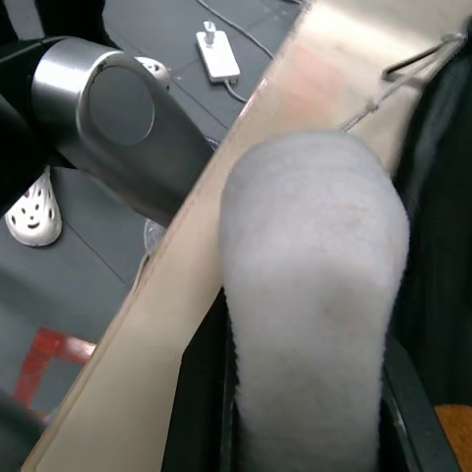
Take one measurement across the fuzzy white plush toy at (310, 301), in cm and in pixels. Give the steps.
True size ≈ 2.6 cm
Opposite edges: (227, 301), (394, 301)
Apparent size = 394 - 227 = 167 px
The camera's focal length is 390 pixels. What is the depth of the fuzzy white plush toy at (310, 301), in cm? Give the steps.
Depth = focal length × true size / apparent size = 390 × 2.6 / 167 = 6.1 cm
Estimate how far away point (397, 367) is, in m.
0.07
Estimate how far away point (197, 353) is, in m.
0.07
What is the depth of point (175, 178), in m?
0.34
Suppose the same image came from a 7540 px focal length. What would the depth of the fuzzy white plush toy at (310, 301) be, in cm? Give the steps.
Depth = focal length × true size / apparent size = 7540 × 2.6 / 167 = 117.4 cm
